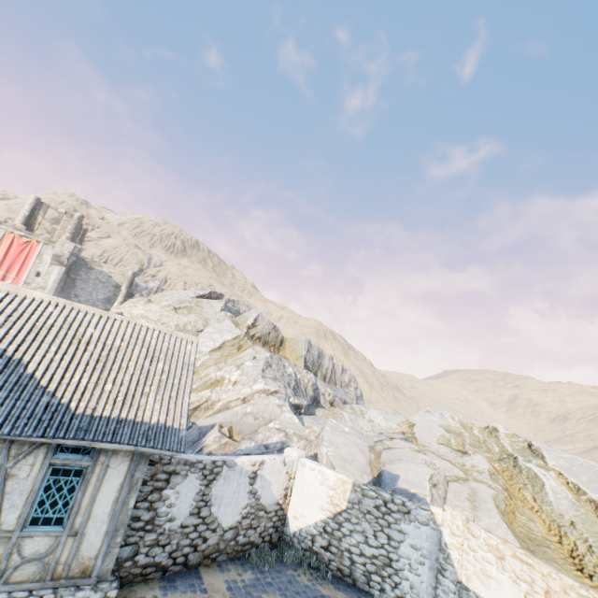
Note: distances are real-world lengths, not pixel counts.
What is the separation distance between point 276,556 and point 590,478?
13.0 m

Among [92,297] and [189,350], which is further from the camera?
[92,297]

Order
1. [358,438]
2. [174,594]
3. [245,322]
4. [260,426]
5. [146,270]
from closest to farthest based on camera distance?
[174,594], [358,438], [260,426], [245,322], [146,270]

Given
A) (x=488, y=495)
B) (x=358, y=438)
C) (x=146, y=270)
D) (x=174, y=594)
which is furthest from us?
(x=146, y=270)

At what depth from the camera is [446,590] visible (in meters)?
8.88

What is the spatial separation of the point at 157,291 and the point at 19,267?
1447 cm

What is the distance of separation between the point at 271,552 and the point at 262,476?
8.02 feet

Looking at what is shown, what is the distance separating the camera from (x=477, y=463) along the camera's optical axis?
14648 mm

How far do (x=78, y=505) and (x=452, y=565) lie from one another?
10.4 meters

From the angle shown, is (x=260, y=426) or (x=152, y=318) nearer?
(x=260, y=426)

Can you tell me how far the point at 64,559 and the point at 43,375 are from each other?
13.4ft

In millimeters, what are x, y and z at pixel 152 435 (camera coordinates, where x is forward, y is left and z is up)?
(7543, 3689, -3453)

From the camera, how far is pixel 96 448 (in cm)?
715

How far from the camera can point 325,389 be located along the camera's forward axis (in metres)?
29.6

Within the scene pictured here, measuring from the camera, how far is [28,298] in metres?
8.32

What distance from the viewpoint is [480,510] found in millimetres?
11258

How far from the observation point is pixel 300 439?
15.8 meters

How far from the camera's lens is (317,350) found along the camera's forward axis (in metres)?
35.3

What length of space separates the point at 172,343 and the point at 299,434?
31.8 feet

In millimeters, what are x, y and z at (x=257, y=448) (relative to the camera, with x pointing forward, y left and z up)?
(15461, 2150, -7706)

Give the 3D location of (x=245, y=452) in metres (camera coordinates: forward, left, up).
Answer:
(15.20, 2.73, -7.81)

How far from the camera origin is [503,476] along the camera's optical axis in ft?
46.6

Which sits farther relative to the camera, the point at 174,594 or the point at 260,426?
the point at 260,426
